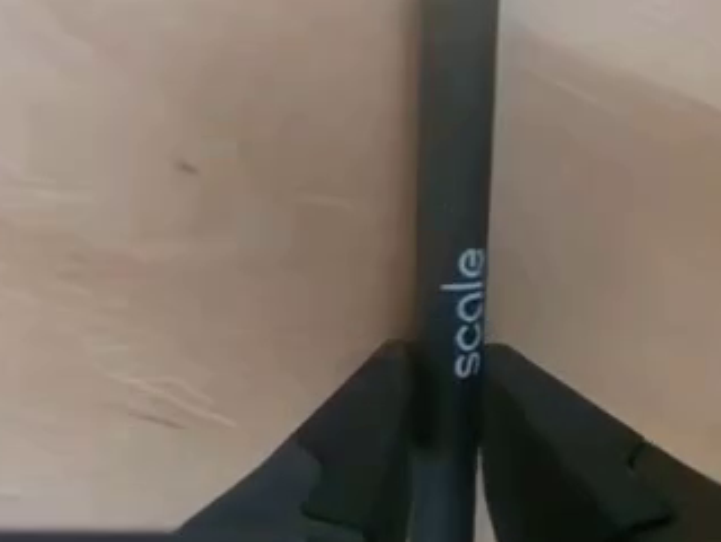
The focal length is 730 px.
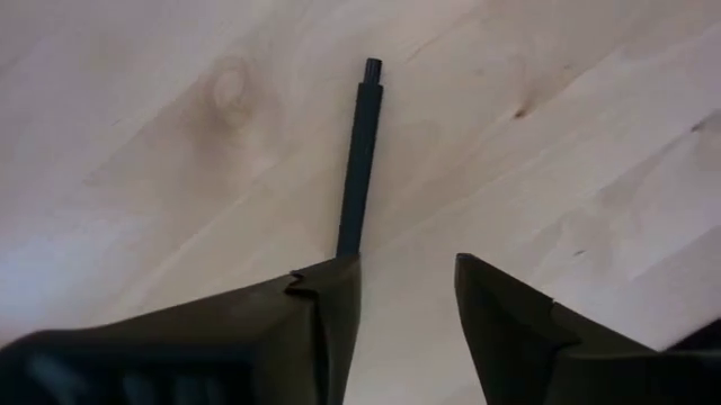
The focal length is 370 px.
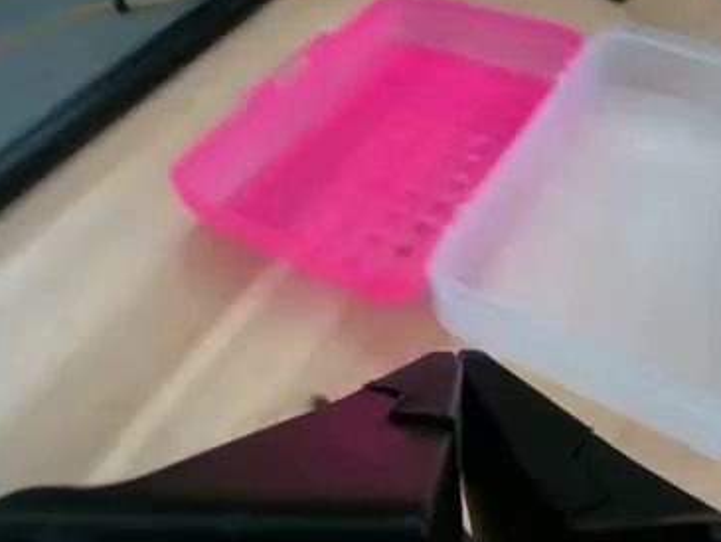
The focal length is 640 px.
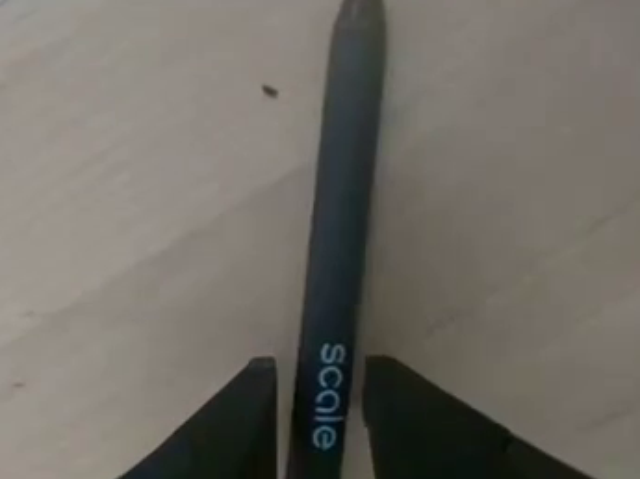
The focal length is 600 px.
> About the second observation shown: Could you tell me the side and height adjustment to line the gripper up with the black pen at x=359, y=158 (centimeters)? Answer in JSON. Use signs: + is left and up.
{"left_cm": 1.2, "up_cm": 2.3}
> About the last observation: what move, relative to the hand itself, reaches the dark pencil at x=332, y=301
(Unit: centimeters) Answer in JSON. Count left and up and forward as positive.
{"left_cm": 0.2, "up_cm": 1.8, "forward_cm": -0.4}
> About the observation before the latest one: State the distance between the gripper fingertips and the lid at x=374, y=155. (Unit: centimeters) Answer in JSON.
{"result_cm": 24.6}
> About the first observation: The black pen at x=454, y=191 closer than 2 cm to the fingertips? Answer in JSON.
{"result": false}
